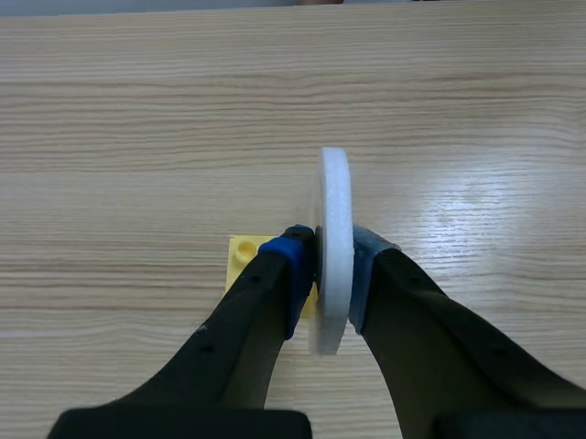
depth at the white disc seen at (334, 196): 4.9 in
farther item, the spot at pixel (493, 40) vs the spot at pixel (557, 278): the spot at pixel (493, 40)
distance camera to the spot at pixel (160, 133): 9.7 in
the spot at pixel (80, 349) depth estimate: 7.6 in
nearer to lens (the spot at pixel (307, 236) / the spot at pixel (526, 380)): the spot at pixel (526, 380)
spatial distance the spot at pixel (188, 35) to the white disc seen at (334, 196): 9.3 in
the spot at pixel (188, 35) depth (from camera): 11.2 in
